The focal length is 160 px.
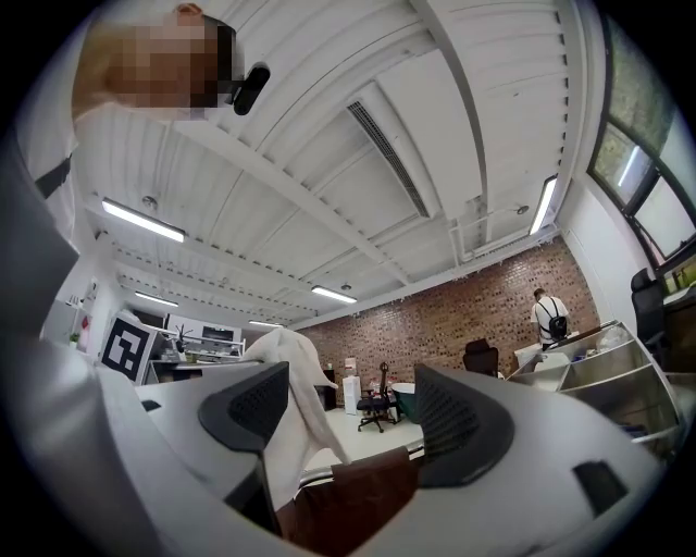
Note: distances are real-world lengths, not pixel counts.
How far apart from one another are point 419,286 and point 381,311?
111.8cm

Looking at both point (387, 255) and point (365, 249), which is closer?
point (365, 249)

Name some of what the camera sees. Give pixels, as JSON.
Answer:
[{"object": "brown bag", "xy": [349, 497]}, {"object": "cloth", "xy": [308, 409]}, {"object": "person", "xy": [548, 317]}]

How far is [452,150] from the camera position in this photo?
1021 mm

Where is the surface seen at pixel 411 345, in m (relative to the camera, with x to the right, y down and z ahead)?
(1.319, 1.433, 3.298)

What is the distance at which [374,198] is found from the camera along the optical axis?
182.8 centimetres

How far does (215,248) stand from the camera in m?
2.172

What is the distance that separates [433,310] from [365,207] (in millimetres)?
2548

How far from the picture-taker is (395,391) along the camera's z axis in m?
2.654

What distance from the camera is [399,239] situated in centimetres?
255.6

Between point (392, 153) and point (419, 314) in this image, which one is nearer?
point (392, 153)

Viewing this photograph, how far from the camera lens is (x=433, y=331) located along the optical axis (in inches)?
121.96

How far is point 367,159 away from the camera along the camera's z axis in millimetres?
1389

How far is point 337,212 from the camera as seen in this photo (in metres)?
1.975

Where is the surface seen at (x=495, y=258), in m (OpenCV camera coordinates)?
(2.854, -0.417, 2.607)

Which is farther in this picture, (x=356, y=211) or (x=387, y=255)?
(x=387, y=255)

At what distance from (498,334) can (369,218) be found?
9.999 feet

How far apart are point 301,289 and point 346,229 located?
192.2cm
